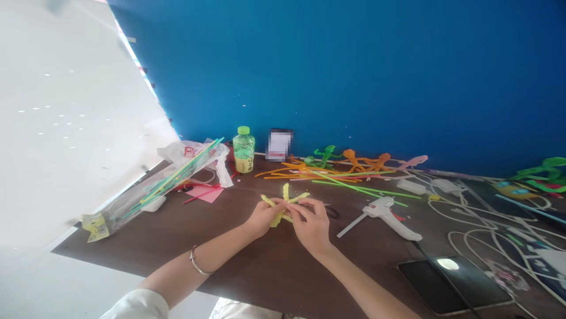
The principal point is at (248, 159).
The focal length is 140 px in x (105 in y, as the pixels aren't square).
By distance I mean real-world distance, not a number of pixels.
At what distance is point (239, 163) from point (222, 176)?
0.08m

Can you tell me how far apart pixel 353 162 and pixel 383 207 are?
19.7 centimetres

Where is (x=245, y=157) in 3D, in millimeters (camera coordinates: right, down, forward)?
(-10, -8, 411)

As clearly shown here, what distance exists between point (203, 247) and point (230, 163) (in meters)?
0.31

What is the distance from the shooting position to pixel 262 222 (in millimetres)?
284

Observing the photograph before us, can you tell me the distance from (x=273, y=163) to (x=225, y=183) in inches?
8.52

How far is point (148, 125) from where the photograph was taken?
1.471ft

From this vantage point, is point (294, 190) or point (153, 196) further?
point (294, 190)

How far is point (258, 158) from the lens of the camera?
0.55m

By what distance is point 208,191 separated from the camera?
1.376 feet

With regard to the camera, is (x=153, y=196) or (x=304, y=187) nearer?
(x=153, y=196)

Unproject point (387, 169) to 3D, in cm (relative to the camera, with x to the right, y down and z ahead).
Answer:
(47.1, 4.7, 48.2)

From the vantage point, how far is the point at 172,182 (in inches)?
15.83

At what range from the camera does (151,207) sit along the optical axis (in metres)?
0.35

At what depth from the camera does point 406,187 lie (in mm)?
435

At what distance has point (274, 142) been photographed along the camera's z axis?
0.47 meters

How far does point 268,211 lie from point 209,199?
7.42 inches

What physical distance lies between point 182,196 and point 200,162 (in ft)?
0.46

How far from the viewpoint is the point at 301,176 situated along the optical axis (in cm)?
47.1

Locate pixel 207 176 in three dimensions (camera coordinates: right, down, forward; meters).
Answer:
(-0.140, 0.078, 0.472)
